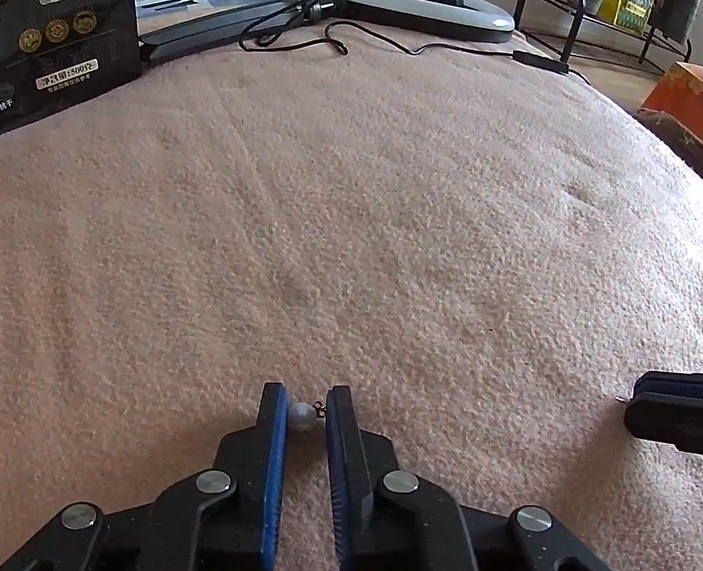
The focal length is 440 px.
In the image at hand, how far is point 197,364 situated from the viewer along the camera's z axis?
0.13 meters

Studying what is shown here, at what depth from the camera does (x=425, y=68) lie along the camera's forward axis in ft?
1.04

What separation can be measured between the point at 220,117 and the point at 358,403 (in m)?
0.18

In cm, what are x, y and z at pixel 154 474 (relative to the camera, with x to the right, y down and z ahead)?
(-5.4, 5.4, 10.5)

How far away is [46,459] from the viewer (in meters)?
0.10

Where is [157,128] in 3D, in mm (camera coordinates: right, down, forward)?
(-106, -88, 214)

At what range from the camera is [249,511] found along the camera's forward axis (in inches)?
2.82

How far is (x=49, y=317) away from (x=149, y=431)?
0.203ft

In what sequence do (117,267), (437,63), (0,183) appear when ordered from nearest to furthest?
(117,267) < (0,183) < (437,63)

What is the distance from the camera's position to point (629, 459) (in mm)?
128

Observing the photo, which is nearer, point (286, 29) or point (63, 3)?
point (63, 3)

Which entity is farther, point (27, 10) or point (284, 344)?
point (27, 10)

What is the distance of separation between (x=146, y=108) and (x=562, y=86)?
37.0 cm

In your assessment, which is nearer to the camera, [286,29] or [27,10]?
[27,10]

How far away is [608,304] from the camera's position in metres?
0.18

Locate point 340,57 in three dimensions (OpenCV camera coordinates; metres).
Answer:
(-0.005, -0.179, 0.310)

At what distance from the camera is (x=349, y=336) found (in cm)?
14.6

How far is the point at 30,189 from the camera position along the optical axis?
17.2cm

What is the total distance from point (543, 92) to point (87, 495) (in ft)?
1.36

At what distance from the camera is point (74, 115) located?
0.719 ft

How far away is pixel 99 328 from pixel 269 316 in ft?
0.20

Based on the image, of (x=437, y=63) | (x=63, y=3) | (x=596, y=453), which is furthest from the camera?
(x=437, y=63)

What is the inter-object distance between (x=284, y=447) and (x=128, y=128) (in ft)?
0.68
